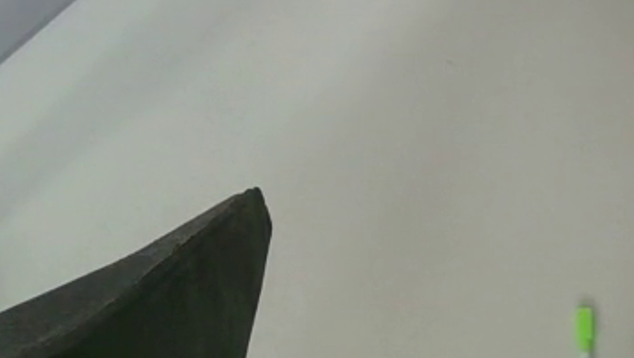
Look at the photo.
Seen from the camera, the spot at column 364, row 22 lies at a depth of 835 millimeters.
The spot at column 27, row 146 has a depth from the camera of 863 millimeters.
Between the spot at column 299, row 324 and the spot at column 45, row 231, the one that comes first in depth is the spot at column 299, row 324.
The camera is separated from the spot at column 18, row 173 by 845 millimeters.
A straight line from the spot at column 200, row 29 to the spot at column 364, row 22 would be 185 millimeters long.
Going straight from the spot at column 18, row 173 to the spot at column 299, row 324 covers 348 millimeters.
